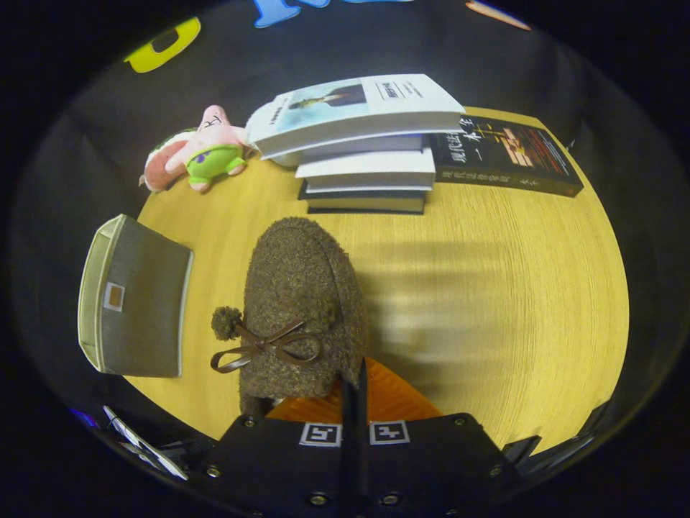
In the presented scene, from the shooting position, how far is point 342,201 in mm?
310

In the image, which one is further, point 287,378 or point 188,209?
point 188,209

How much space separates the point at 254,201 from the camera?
0.393 metres

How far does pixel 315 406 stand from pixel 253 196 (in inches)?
16.12

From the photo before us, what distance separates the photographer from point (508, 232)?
10.52 inches

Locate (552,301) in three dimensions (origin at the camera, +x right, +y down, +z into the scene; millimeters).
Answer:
(274, 60, 217)

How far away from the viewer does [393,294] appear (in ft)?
0.904

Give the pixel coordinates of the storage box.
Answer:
[136, 298]

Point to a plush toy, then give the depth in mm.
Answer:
(199, 151), 362 mm

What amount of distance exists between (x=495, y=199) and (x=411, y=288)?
20.2 centimetres

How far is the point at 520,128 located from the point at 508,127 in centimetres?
3.2

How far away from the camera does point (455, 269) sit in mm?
268

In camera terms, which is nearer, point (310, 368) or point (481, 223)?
point (310, 368)

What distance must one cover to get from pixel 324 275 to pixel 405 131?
0.212 m

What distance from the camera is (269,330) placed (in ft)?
0.386

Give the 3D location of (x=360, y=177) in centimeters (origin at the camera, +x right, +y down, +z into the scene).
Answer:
(1.8, -11.4, 27.1)

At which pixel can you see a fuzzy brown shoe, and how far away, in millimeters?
(305, 303), 121 millimeters

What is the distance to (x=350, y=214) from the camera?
1.091 feet

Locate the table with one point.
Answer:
[502, 288]

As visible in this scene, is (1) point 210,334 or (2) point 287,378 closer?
(2) point 287,378

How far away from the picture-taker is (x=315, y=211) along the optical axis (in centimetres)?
34.7
